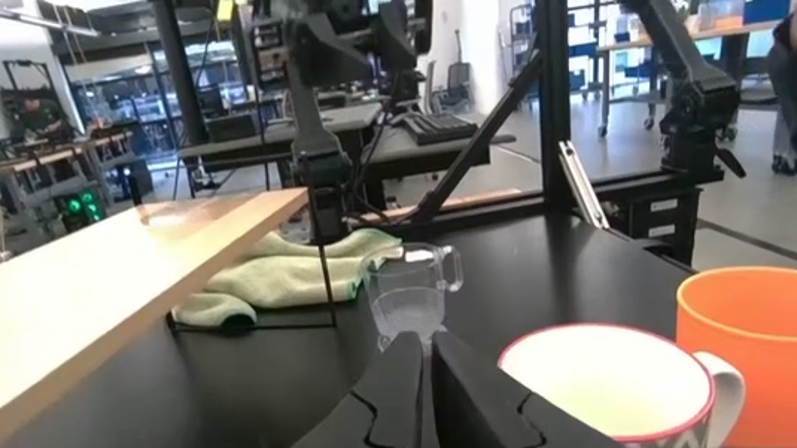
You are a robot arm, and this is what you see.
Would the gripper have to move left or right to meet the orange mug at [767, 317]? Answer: right
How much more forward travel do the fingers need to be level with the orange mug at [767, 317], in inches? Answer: 6.7 inches
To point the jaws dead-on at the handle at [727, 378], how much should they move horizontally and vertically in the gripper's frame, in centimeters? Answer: right by 14.3 centimeters, down by 6.1 centimeters
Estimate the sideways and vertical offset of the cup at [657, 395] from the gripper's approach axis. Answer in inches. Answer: right by 3.8 inches, down by 2.1 inches
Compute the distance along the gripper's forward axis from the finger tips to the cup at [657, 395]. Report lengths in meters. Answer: 0.062 meters
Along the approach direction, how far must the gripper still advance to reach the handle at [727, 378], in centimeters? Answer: 8.7 centimeters
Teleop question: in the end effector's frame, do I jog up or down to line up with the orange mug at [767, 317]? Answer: down
